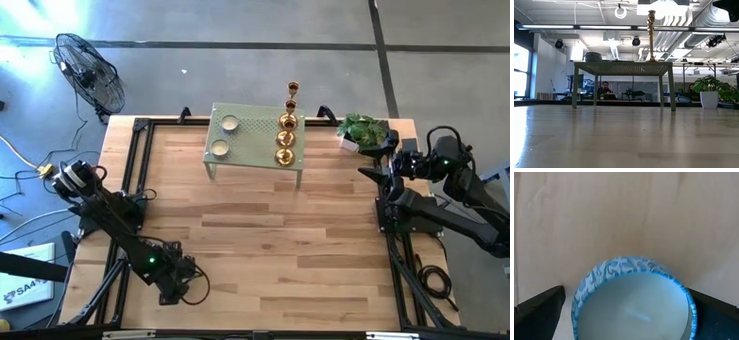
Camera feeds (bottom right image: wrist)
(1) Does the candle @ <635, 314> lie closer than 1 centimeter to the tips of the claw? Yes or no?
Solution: no
